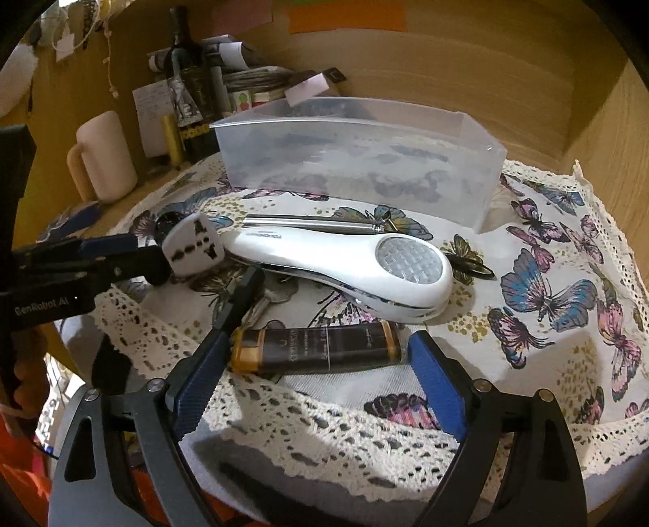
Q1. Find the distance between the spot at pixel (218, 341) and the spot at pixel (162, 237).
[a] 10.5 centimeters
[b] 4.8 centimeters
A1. a

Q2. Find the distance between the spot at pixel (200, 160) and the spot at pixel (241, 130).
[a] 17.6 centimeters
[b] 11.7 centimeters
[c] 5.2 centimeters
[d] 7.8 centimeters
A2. a

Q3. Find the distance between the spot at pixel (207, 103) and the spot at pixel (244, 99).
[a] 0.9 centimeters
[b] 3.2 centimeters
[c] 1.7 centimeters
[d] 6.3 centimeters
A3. d

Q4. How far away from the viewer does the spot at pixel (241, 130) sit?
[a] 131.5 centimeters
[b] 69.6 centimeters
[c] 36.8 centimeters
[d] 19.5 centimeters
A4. d

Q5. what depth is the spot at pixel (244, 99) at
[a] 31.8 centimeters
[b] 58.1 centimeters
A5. a

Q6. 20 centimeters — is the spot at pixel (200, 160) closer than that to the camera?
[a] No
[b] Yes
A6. a

